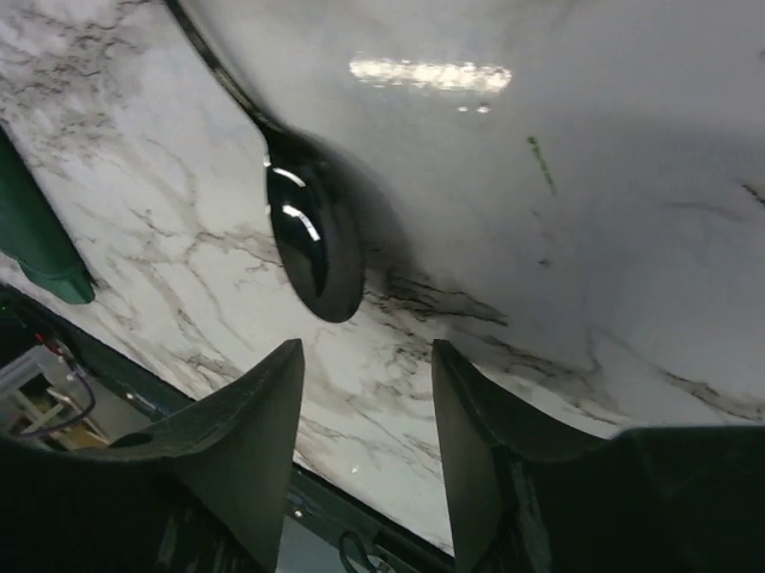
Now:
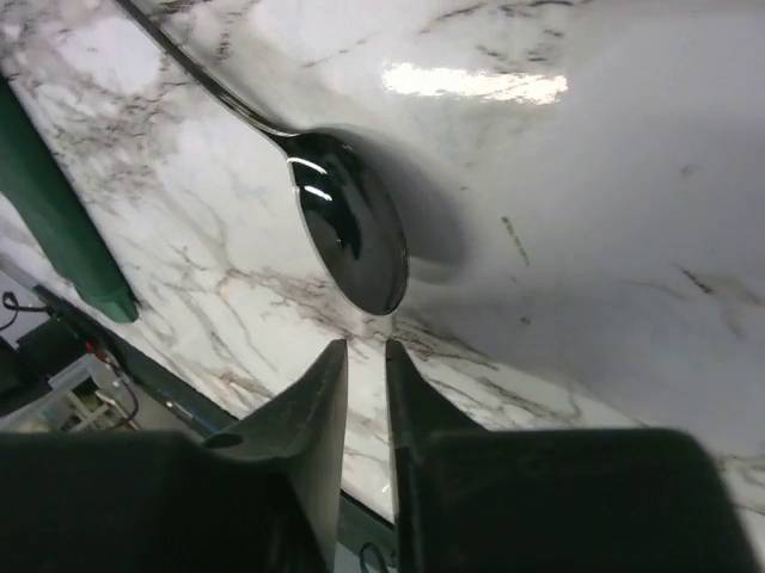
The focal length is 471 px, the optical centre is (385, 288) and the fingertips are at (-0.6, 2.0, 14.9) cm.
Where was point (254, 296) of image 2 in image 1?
[227, 262]
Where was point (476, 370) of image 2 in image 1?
[482, 328]
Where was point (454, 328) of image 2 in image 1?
[460, 280]
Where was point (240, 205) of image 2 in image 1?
[214, 152]
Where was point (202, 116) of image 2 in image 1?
[169, 42]
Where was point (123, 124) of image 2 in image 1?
[74, 62]
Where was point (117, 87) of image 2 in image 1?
[66, 14]
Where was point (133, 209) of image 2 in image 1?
[87, 169]
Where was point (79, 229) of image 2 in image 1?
[25, 199]
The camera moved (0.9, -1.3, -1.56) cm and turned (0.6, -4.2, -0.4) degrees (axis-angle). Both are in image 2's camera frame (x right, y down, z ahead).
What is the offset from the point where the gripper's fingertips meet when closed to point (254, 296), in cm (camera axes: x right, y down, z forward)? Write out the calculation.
Same point in image 1: (227, 262)
Lens distortion: small
Without the rotation = (227, 262) rotated by (-0.6, 4.2, 0.4) degrees = (265, 266)
Shift in y = 266 - 296 = -30 px
Pixels from centre = 266 - 288 = -22 px
Depth = (focal length * move down - pixels from centre * move ahead) / shift = (471 * (-1.3) - (-22) * (-1.56)) / (-30) = (-612.3 - 34.32) / (-30) = -646.62 / (-30) = 21.6 cm
Right of the camera = (x - centre x) * depth / focal length = (254 - 385) * 21.6 / 471 = -6.0 cm
Down from the camera = (y - centre y) * depth / focal length = (296 - 288) * 21.6 / 471 = 0.4 cm
From the fingertips = (right, down, depth) - fingertips = (-6.0, 0.4, 21.6) - (-0.6, 2.0, 14.9) = (-5.4, -1.6, 6.7) cm
Is that point where the fingertips would close? no
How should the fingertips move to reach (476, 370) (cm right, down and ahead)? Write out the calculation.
Same point in image 1: (482, 328)
Lens distortion: small
Without the rotation = (482, 328) rotated by (-0.6, 4.2, 0.4) degrees = (518, 335)
Shift in x = 518 - 476 = 42 px
Pixels from centre = 518 - 385 = 133 px
Depth = (focal length * move right - pixels from centre * move ahead) / shift = (471 * 0.9 - 133 * (-1.56)) / 42 = (423.9 - (-207.48)) / 42 = 631.38 / 42 = 15.0 cm
Right of the camera = (x - centre x) * depth / focal length = (476 - 385) * 15.0 / 471 = 2.9 cm
Down from the camera = (y - centre y) * depth / focal length = (370 - 288) * 15.0 / 471 = 2.6 cm
From the fingertips = (right, down, depth) - fingertips = (2.9, 2.6, 15.0) - (-0.6, 2.0, 14.9) = (3.5, 0.6, 0.1) cm
Is that point where the fingertips would close? maybe
